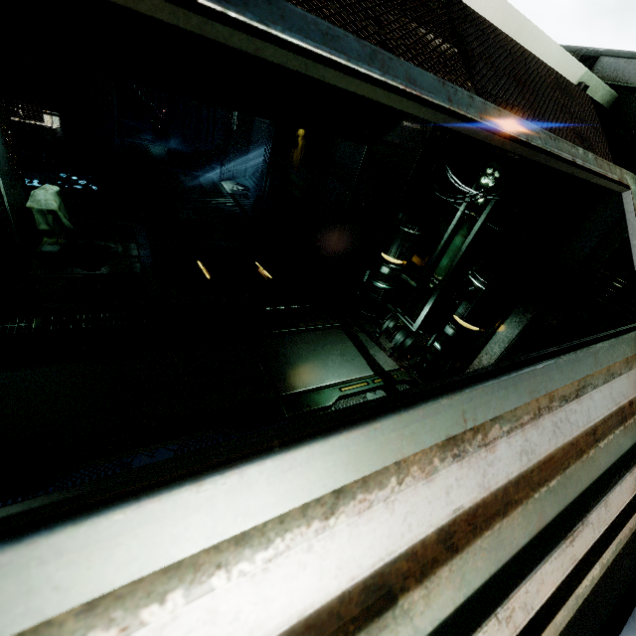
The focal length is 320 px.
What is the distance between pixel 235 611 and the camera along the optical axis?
373mm

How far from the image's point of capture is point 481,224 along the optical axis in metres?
5.20

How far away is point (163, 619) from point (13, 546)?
0.55 ft

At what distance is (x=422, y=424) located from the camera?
57 centimetres

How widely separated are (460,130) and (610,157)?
12.8ft

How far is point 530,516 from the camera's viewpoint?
0.72 m

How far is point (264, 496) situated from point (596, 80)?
5.60 m

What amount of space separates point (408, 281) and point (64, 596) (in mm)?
7260

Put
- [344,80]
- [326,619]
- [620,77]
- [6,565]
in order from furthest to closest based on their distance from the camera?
[620,77]
[344,80]
[326,619]
[6,565]

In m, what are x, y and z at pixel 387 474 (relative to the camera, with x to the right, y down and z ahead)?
(0.11, 0.25, 0.51)

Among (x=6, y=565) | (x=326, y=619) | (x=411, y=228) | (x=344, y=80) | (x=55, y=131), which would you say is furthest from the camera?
(x=55, y=131)

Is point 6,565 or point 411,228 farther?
point 411,228

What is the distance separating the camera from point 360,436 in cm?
49

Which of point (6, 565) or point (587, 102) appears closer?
point (6, 565)

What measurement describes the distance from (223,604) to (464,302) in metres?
5.41

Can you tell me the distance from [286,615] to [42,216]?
7762mm

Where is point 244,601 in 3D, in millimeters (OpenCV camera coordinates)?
(-87, 339, 380)

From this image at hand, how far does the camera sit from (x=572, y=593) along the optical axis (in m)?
0.78

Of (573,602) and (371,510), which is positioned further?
(573,602)

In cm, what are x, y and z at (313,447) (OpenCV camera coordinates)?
(-1, 18, 45)

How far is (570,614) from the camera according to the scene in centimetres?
76

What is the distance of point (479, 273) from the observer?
16.4 feet

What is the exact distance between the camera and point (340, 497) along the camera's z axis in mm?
464
